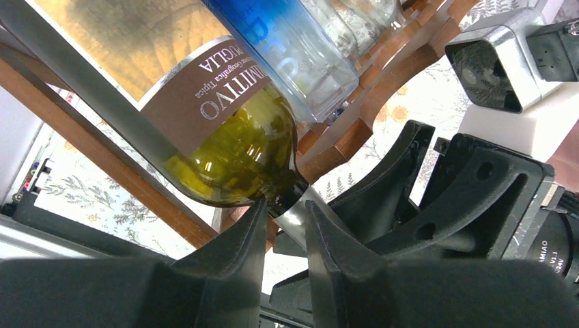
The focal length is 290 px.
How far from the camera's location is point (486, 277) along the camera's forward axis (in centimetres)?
3.3

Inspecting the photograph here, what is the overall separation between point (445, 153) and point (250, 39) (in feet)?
0.65

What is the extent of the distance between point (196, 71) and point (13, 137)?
0.42m

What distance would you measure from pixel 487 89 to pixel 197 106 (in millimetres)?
138

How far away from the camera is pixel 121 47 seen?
112mm

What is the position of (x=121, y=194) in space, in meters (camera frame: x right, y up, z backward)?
(-0.234, -0.037, -0.401)

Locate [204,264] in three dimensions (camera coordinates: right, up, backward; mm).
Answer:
(-21, -23, -70)

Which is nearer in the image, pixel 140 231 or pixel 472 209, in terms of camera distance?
pixel 472 209

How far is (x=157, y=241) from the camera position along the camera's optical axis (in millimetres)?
415

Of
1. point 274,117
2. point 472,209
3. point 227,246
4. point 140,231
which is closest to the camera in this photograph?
point 227,246

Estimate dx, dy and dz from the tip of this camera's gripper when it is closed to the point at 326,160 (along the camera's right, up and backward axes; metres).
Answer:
(0.025, 0.023, -0.043)

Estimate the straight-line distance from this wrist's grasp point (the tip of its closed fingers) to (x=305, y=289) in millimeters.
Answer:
41

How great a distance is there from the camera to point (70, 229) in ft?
1.31

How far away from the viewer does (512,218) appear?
10.9 cm

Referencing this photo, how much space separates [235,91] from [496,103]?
0.415 feet

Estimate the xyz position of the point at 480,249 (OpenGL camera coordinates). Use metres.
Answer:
(0.076, -0.033, -0.117)

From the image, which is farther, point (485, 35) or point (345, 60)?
point (345, 60)

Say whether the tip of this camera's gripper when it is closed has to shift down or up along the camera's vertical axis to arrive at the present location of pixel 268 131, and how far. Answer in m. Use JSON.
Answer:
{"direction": "up", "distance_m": 0.035}

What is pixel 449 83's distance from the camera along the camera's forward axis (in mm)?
497

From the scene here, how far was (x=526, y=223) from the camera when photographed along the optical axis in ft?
0.36

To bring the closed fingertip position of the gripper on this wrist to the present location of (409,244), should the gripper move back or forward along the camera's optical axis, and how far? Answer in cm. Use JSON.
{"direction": "back", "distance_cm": 2.6}

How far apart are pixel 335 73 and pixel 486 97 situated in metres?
0.15

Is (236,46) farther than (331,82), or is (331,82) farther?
(331,82)

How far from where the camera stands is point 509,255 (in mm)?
114

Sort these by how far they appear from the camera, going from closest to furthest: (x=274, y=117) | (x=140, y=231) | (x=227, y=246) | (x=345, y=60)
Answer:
(x=227, y=246)
(x=274, y=117)
(x=345, y=60)
(x=140, y=231)

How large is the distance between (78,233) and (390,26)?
1.754 feet

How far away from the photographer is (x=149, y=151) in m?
0.13
